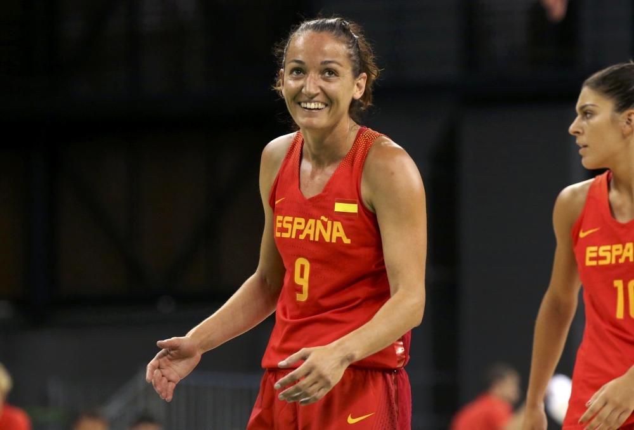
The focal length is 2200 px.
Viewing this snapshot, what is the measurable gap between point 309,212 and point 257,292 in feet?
2.36

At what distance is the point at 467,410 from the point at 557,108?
454 centimetres

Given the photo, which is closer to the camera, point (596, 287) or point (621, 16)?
point (596, 287)

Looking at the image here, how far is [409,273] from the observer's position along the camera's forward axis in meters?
6.14

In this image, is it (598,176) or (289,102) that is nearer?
(289,102)

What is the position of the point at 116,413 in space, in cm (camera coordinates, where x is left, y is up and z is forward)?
(211, -209, 2319)

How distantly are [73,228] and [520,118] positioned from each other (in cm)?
800

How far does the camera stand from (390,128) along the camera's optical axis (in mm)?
25359

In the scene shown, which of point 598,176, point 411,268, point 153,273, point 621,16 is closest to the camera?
point 411,268

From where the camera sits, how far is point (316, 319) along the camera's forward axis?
6488 millimetres

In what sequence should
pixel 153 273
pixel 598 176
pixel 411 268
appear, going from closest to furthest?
pixel 411 268 → pixel 598 176 → pixel 153 273

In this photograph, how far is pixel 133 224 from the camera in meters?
29.5

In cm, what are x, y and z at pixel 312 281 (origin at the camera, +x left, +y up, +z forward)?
(1, -20, 655)

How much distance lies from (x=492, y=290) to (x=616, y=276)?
668 inches

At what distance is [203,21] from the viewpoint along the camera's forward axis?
28000mm

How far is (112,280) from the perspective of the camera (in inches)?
1163

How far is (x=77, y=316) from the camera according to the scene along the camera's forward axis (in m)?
29.1

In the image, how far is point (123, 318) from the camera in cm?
2819

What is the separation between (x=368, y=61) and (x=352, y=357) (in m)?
1.32

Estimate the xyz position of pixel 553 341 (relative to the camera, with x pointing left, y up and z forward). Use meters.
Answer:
(-0.83, -0.44, 7.73)

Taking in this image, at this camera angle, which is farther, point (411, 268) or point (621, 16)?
point (621, 16)

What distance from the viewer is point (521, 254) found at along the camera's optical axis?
2380 centimetres

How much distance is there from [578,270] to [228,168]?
71.6 feet
